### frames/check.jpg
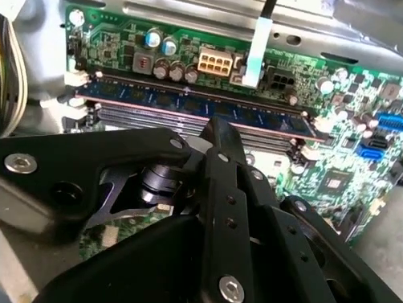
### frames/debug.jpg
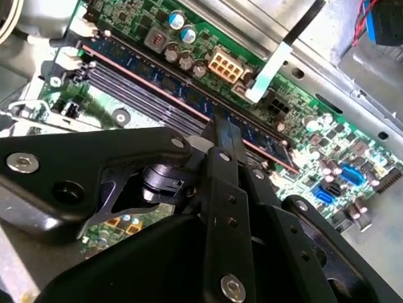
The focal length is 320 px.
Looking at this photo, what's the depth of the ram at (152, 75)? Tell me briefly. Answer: About 16.3 centimetres from the camera.
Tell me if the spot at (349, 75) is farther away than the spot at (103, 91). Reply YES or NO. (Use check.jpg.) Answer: YES
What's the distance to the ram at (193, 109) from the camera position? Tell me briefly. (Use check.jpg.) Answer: Around 17.2 centimetres.
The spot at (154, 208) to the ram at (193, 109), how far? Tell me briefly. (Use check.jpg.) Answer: Straight line: 7.7 centimetres.
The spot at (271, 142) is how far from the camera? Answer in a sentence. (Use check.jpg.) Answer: It's roughly 21.1 centimetres from the lens.
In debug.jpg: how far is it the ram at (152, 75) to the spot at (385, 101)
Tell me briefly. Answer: Straight line: 11.6 centimetres.
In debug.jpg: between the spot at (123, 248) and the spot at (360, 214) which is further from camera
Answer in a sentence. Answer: The spot at (360, 214) is further away.
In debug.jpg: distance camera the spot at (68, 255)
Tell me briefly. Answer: Close to 6.7 centimetres.
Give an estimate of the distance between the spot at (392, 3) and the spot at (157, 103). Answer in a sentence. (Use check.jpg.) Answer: That's roughly 11.7 centimetres.
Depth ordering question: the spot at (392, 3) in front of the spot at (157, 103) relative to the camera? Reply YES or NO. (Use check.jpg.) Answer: YES
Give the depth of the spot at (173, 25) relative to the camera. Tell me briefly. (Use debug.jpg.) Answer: Estimated at 16.9 centimetres.
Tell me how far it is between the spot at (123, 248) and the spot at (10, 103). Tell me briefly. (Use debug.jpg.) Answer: Best guess: 14.9 centimetres.
